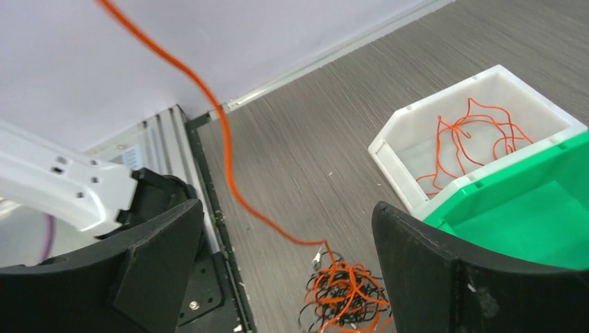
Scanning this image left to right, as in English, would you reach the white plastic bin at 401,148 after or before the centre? after
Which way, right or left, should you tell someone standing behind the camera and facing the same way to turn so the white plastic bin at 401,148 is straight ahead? right
